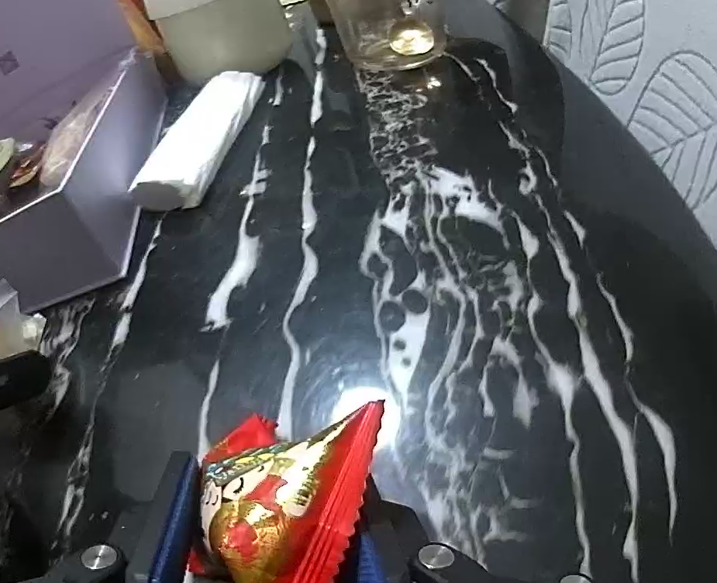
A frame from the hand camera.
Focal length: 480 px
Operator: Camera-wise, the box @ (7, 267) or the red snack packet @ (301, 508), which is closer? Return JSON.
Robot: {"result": "red snack packet"}
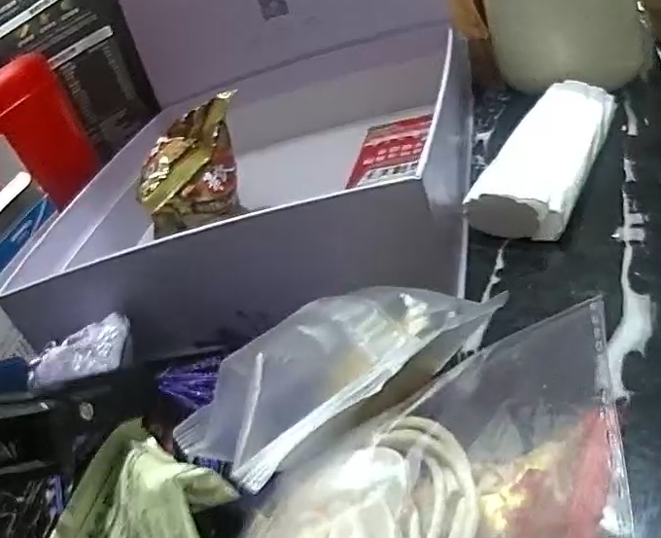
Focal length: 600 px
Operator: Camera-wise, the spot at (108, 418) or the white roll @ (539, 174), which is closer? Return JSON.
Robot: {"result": "spot at (108, 418)"}
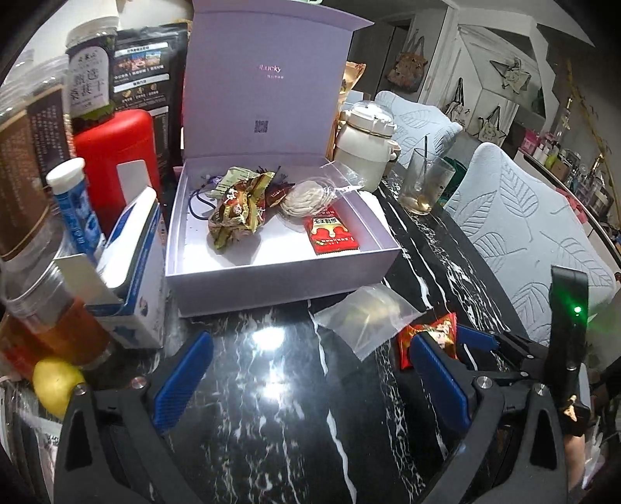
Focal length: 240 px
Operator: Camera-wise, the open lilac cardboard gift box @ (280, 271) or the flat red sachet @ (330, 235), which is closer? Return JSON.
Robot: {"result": "open lilac cardboard gift box"}
